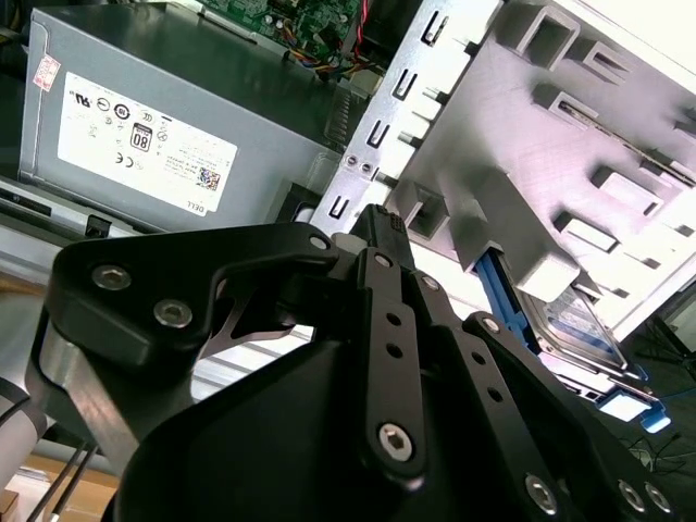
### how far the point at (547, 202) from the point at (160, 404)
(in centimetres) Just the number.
36.8

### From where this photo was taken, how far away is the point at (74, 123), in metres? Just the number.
0.193

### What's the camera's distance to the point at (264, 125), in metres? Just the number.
0.192

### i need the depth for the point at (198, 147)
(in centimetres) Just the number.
19.8

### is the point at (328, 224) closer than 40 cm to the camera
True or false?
True

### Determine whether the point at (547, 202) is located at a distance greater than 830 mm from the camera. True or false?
False

